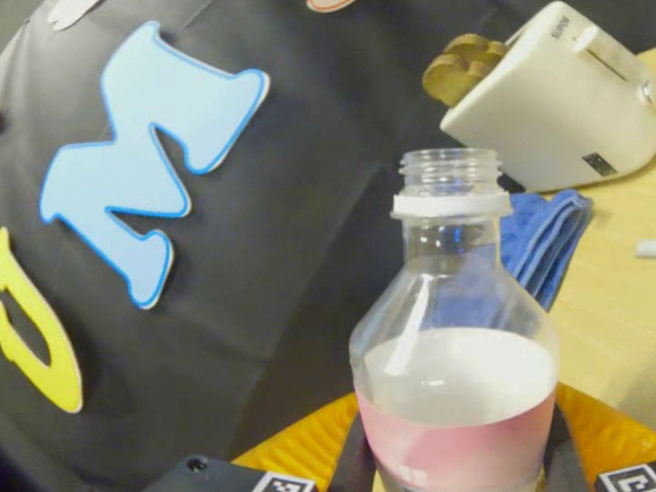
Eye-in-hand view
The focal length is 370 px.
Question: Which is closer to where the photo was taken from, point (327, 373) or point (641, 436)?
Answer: point (641, 436)

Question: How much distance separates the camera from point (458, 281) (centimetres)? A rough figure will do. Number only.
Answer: 9

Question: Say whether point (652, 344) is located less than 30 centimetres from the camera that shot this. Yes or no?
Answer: yes

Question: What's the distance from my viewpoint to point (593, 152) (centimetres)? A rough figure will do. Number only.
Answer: 27

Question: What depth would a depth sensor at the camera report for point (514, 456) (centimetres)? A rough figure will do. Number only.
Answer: 8

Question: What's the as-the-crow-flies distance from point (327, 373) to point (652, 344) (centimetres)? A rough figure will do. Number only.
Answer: 43

